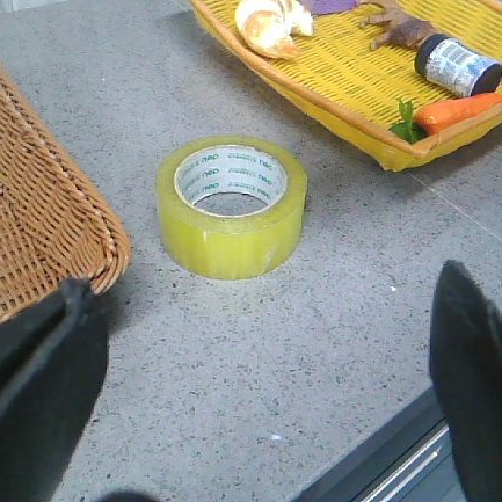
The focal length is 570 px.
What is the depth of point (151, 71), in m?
0.609
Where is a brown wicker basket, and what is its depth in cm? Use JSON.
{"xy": [11, 220], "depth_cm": 41.2}
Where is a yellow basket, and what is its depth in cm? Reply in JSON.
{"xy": [348, 85], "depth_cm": 60.0}
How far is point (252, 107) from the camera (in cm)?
57.0
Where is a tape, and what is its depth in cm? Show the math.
Position in the image: (227, 247)
Opposite edges: (158, 207), (303, 207)
Span in pixels = 303 − 158 = 145 px
Actual span ≈ 10.1 cm
Distance from the camera = focal length × actual span / span in pixels = 570 × 10.1 / 145 = 39.7 cm
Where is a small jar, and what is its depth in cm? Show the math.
Position in the image: (449, 64)
Opposite edges: (420, 47), (497, 88)
Span in pixels = √((497 − 420)² + (88 − 47)²) = 87 px
Actual span ≈ 8.8 cm
Distance from the camera = focal length × actual span / span in pixels = 570 × 8.8 / 87 = 57.7 cm
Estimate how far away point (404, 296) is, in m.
0.405
